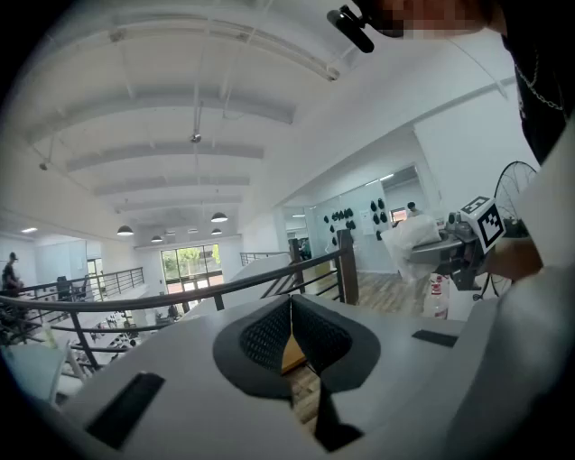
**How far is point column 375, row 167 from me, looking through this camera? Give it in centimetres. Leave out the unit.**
224.4

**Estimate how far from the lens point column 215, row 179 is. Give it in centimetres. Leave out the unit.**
427.4

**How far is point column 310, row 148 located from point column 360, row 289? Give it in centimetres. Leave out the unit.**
297.0

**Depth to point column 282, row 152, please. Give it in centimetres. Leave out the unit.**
290.1

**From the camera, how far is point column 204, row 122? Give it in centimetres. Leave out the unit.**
204.8

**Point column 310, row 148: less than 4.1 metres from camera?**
Yep

